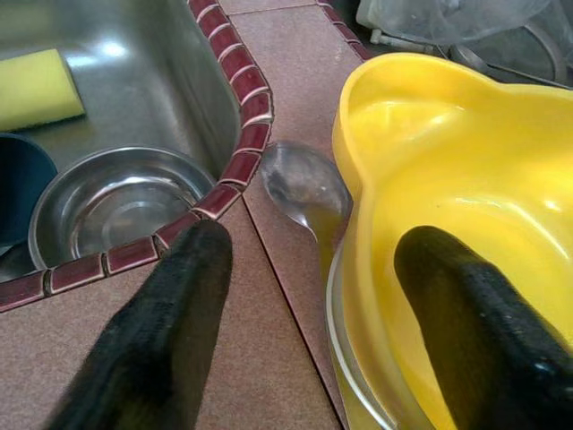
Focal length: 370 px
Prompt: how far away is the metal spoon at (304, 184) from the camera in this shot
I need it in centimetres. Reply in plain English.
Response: 16.7 cm or so.

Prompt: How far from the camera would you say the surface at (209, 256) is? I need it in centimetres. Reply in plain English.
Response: That's 8.7 cm.

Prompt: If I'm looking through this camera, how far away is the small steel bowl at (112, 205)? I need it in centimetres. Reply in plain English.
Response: Roughly 30.8 cm from the viewpoint.

